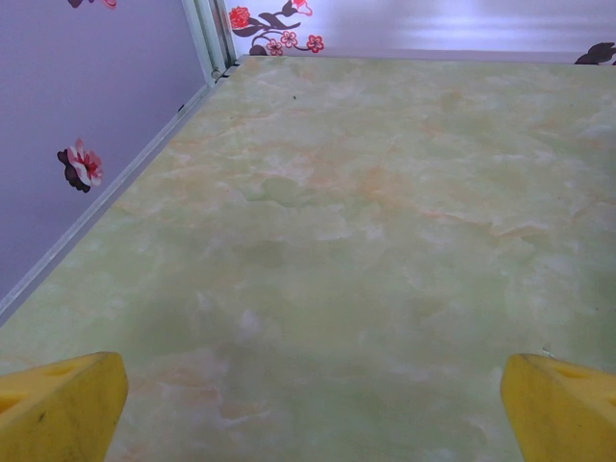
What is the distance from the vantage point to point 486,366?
0.536 ft

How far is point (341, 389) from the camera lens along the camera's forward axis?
16.3 centimetres

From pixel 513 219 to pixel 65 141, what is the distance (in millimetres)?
332

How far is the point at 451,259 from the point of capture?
204mm

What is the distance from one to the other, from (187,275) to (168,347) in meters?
0.044

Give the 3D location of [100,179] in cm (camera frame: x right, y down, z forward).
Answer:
(-18.8, -4.6, 34.0)

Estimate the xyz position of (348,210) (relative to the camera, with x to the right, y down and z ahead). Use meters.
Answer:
(0.026, -0.013, 0.238)

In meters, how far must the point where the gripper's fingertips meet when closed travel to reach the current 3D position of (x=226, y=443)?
0.087

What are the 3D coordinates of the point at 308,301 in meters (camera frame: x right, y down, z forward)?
(0.000, 0.036, 0.195)

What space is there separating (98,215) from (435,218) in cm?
23.8

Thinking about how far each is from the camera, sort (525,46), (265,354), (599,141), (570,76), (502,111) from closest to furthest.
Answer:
(265,354), (599,141), (502,111), (570,76), (525,46)

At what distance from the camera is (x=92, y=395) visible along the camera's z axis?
0.082 m

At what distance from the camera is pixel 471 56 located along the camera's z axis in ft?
1.257

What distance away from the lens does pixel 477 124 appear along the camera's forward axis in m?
0.288

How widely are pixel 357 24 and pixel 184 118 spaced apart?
0.210m

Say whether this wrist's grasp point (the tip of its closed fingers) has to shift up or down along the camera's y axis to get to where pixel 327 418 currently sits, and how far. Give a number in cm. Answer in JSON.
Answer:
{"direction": "down", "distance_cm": 4.8}

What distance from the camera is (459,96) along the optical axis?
318 mm

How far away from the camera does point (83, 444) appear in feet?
0.258

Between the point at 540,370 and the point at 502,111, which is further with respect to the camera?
the point at 502,111

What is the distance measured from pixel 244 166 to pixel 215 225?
0.062m

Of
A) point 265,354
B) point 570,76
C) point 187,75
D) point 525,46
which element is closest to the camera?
point 265,354

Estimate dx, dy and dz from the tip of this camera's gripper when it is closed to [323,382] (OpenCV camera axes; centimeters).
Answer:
(0.6, 3.7, 7.0)

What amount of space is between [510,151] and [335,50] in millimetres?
251

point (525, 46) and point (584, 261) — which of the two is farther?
point (525, 46)

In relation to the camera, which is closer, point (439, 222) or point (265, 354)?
point (265, 354)

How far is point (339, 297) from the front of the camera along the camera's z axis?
19.4 centimetres

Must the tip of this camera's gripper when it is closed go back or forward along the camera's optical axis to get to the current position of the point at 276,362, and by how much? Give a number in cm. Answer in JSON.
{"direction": "forward", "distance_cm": 7.9}
